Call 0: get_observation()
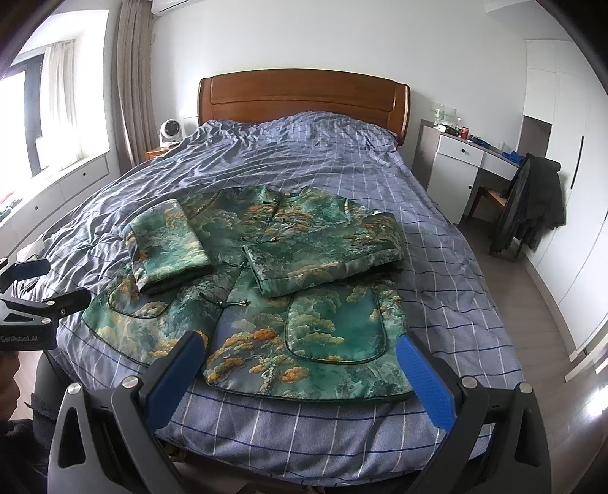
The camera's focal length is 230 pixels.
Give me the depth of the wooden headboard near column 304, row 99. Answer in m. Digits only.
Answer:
1.55
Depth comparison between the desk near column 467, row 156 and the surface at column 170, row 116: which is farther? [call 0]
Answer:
surface at column 170, row 116
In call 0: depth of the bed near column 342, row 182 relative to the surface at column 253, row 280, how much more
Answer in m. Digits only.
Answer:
0.47
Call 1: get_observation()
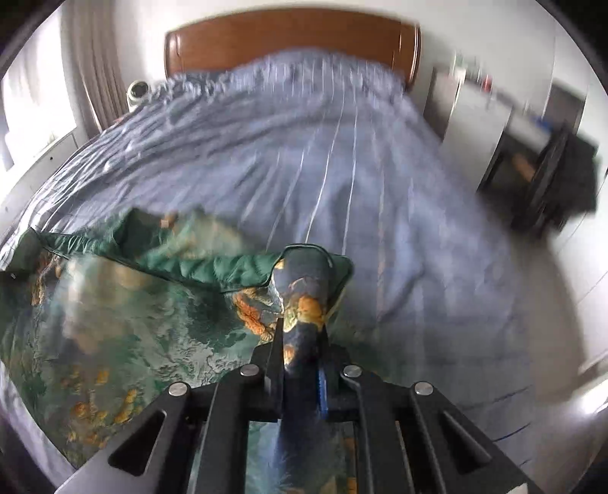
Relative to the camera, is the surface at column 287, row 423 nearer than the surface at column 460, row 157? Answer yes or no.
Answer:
yes
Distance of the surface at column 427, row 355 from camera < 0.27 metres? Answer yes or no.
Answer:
yes
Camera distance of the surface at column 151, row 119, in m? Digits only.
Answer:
0.72
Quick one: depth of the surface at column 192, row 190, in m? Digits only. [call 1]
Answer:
0.37
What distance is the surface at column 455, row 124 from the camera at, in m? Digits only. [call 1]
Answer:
0.98
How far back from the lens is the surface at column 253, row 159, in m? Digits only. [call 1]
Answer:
0.43
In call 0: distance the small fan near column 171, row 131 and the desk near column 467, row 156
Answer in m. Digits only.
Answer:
2.61
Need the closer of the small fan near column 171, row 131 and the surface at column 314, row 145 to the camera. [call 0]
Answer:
surface at column 314, row 145
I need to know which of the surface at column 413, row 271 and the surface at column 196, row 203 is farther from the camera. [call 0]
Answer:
surface at column 196, row 203
